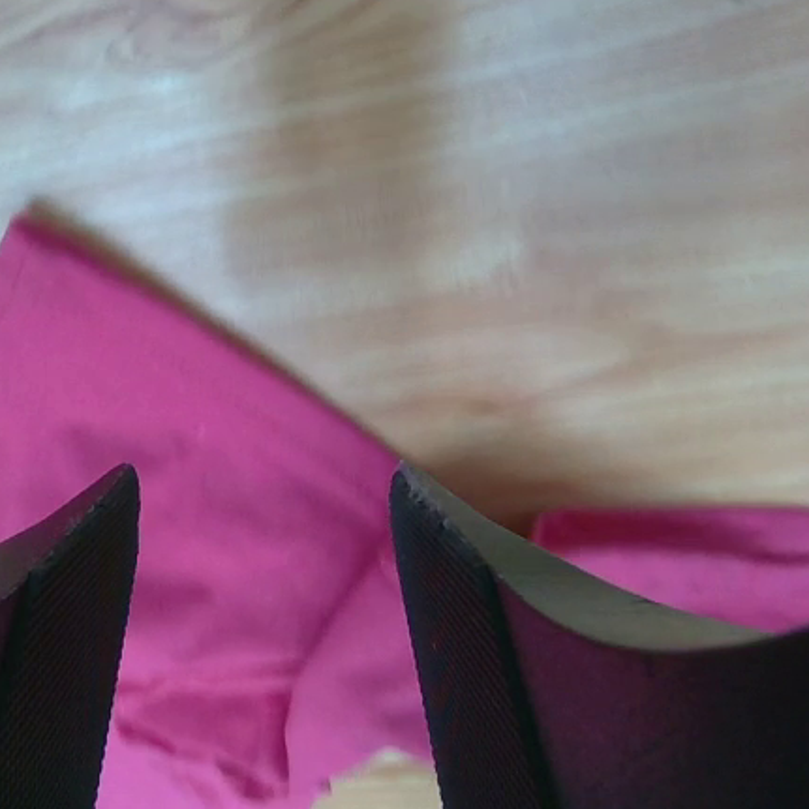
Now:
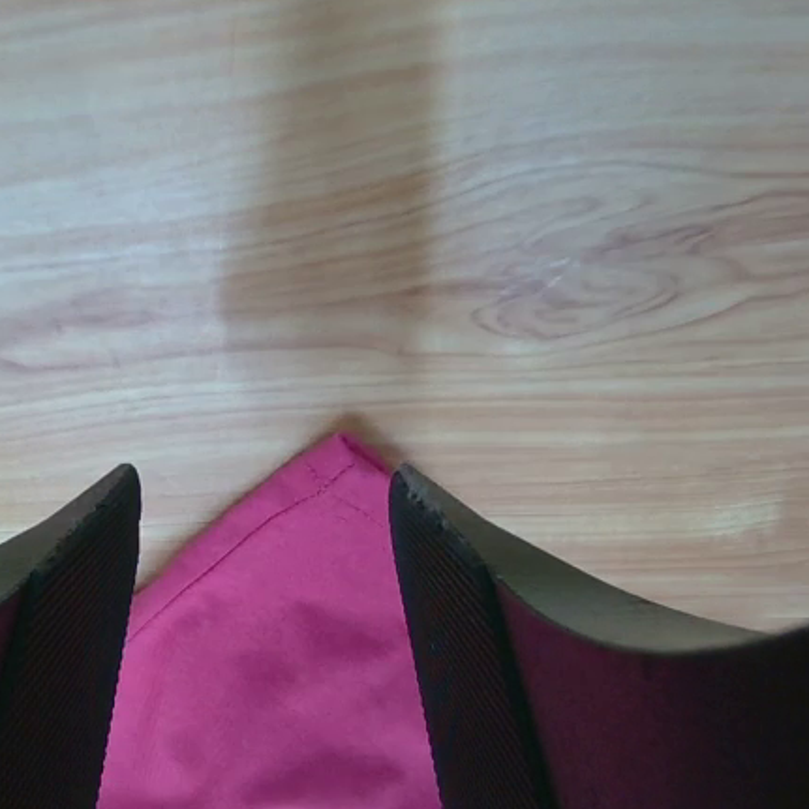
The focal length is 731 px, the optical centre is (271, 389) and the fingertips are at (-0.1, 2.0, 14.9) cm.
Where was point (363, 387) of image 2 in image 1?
[30, 162]
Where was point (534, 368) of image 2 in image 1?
[194, 107]
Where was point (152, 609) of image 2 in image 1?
out of view
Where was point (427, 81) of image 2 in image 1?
out of view
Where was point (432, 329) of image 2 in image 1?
[73, 78]
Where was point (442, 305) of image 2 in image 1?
[72, 45]
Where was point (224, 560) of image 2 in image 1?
out of view
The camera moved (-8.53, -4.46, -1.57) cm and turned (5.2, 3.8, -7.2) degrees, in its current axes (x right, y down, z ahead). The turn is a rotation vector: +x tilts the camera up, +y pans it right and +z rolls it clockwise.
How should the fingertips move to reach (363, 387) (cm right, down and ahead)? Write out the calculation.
Same point in image 1: (30, 162)
Lens distortion: small
Corrected for the turn = (30, 162) rotated by (-5.2, -3.8, 7.2) degrees = (9, 197)
Parallax in x = 9 - 363 = -354 px
Pixels from centre = 9 - 271 = -262 px
Depth = (focal length × move right - pixels from centre × move ahead) / parallax = (731 × (-8.53) - (-262) × (-1.57)) / (-354) = (-6235.43 - 411.34) / (-354) = -6646.77 / (-354) = 18.8 cm
Right of the camera = (x - centre x) × depth / focal length = (363 - 271) × 18.8 / 731 = 2.4 cm
Down from the camera = (y - centre y) × depth / focal length = (387 - 389) × 18.8 / 731 = -0.1 cm
Offset = (right, down, depth) - fingertips = (2.4, -0.1, 18.8) - (-0.1, 2.0, 14.9) = (2.5, -2.1, 3.9) cm
Between the fingers? no
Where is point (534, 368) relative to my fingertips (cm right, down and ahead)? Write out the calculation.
Same point in image 1: (194, 107)
Lens distortion: small
Corrected for the turn = (194, 107) rotated by (-5.2, -3.8, 7.2) degrees = (179, 169)
Parallax in x = 179 - 534 = -355 px
Pixels from centre = 179 - 271 = -92 px
Depth = (focal length × move right - pixels from centre × move ahead) / parallax = (731 × (-8.53) - (-92) × (-1.57)) / (-355) = (-6235.43 - 144.44) / (-355) = -6379.87 / (-355) = 18.0 cm
Right of the camera = (x - centre x) × depth / focal length = (534 - 271) × 18.0 / 731 = 6.5 cm
Down from the camera = (y - centre y) × depth / focal length = (368 - 389) × 18.0 / 731 = -0.5 cm
Offset = (right, down, depth) - fingertips = (6.5, -0.5, 18.0) - (-0.1, 2.0, 14.9) = (6.6, -2.5, 3.1) cm
Between the fingers? no
